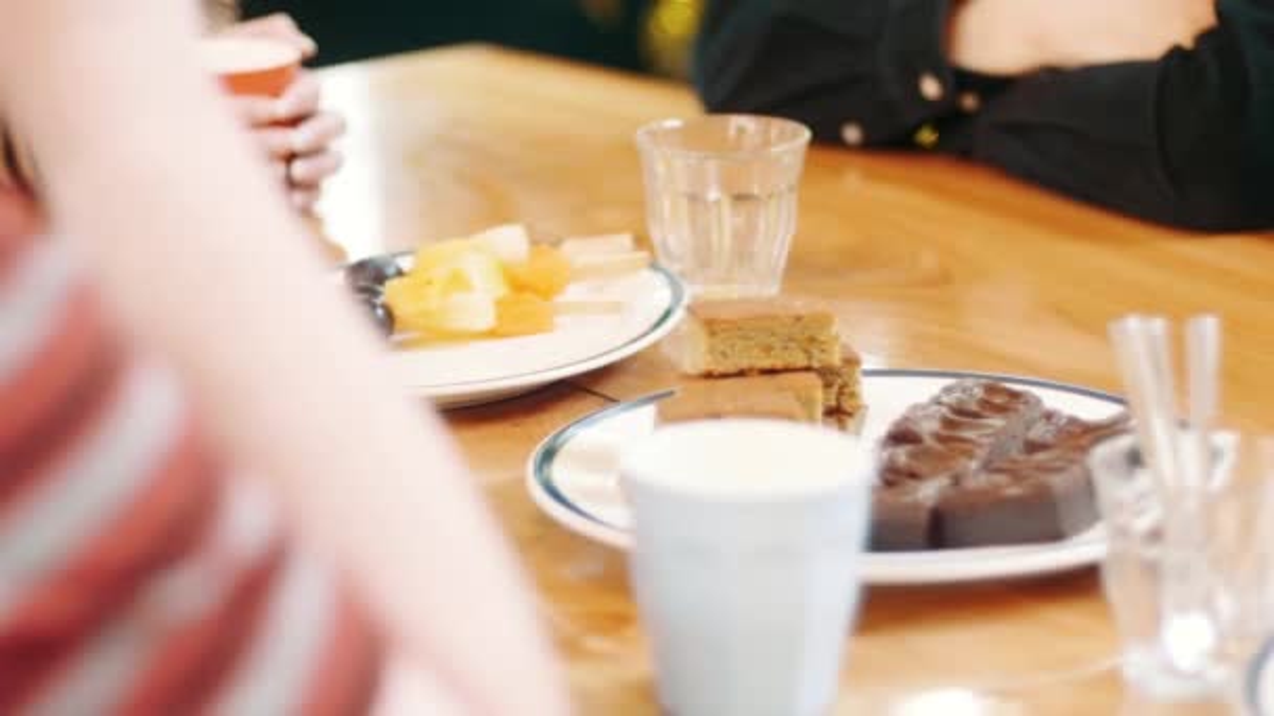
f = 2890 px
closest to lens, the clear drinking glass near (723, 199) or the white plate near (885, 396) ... white plate
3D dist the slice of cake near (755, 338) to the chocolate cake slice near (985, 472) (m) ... 0.15
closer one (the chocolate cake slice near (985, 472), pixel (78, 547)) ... pixel (78, 547)
